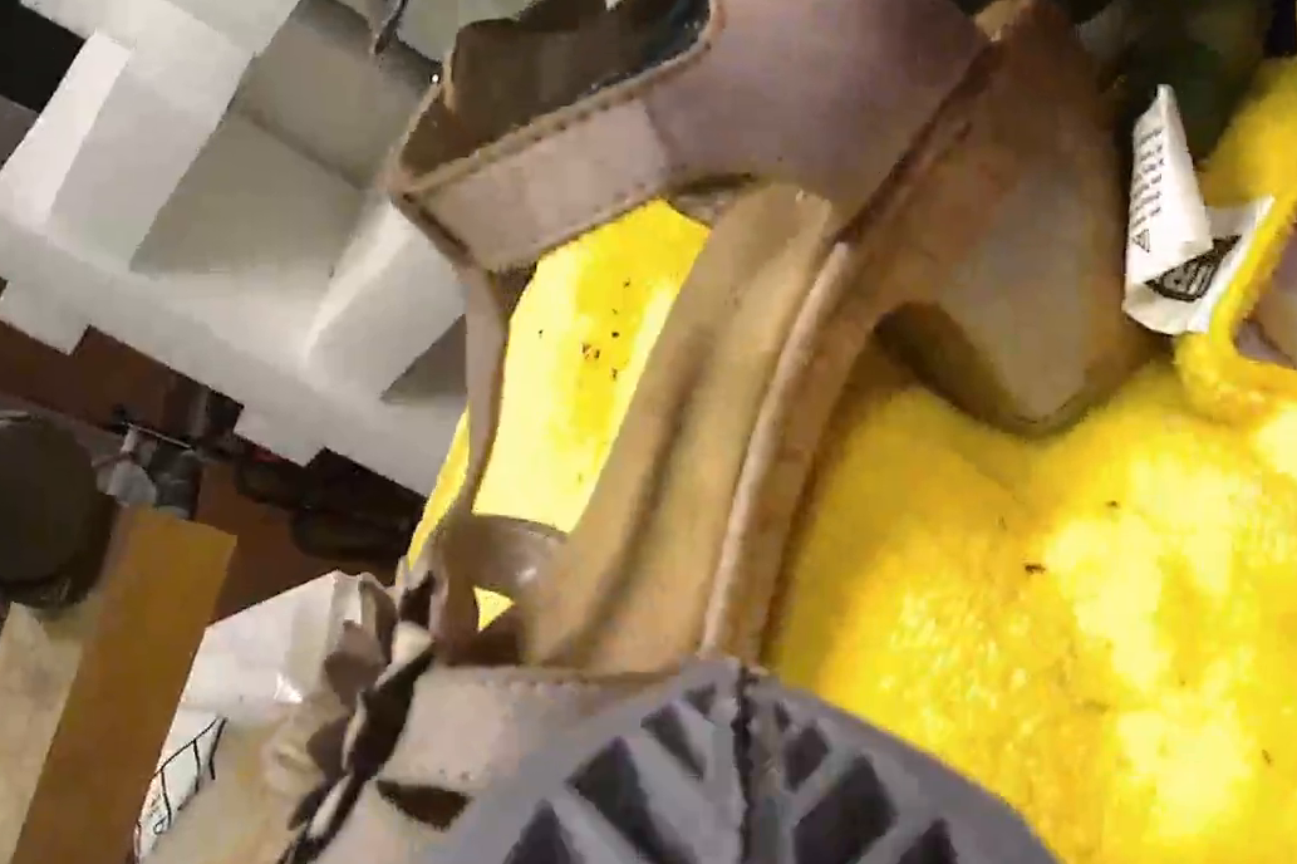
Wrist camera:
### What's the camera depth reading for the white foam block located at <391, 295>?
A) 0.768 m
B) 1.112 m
B

